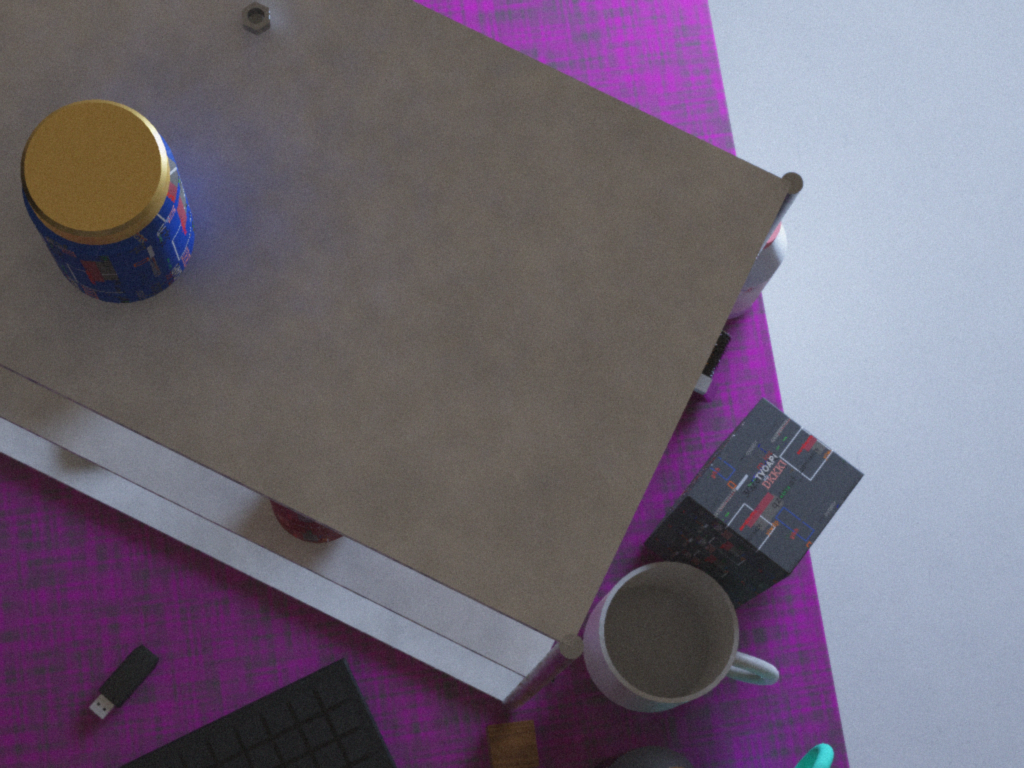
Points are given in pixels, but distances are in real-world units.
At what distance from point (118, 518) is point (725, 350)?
0.429 meters

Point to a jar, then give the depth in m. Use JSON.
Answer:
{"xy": [107, 200], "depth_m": 0.790}

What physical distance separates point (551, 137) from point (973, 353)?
1.337 metres

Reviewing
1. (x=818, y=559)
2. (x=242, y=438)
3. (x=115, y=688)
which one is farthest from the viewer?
(x=818, y=559)

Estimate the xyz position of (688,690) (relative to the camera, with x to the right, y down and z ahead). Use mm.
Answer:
(118, 205, 1283)

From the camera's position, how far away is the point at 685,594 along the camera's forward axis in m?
1.285

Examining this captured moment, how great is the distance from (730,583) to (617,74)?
1.274 feet

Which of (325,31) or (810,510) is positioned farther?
(810,510)

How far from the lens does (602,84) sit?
1381 mm

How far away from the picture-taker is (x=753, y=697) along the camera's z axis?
1289mm

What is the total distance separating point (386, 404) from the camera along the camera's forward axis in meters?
0.882

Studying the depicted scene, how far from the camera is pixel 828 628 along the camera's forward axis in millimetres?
2072

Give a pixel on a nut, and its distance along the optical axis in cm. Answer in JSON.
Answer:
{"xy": [256, 10], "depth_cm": 91.7}

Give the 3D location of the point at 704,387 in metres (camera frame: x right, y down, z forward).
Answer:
(0.131, 0.002, 1.309)

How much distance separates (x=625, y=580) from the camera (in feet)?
3.941

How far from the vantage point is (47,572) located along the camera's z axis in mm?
1276

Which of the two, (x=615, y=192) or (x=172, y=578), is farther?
(x=172, y=578)

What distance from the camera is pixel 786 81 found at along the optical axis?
221.3cm

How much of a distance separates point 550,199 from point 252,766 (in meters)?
0.509
